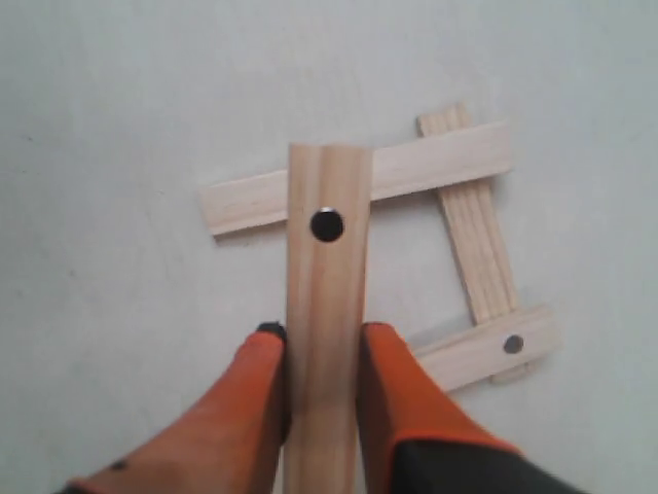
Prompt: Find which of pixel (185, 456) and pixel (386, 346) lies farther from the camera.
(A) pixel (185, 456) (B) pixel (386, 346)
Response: B

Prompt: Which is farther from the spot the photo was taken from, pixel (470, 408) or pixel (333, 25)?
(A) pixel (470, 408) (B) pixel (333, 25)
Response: A

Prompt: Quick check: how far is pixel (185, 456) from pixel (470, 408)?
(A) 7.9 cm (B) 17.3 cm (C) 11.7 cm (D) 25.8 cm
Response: B

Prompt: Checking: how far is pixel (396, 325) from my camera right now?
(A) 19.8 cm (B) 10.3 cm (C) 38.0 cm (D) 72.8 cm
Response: A

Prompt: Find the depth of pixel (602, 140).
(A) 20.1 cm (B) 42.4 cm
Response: A

